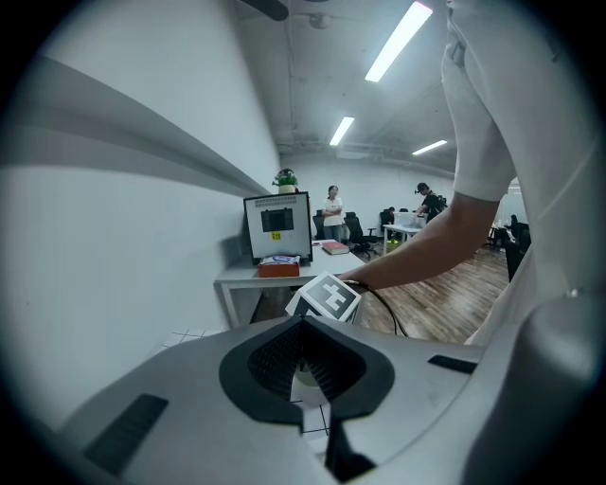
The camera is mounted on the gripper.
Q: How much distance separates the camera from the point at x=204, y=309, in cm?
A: 69
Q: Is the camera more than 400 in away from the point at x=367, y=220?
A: No
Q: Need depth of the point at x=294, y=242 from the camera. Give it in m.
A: 0.95
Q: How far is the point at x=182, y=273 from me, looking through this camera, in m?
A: 0.56
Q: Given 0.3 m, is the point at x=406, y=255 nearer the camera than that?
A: Yes
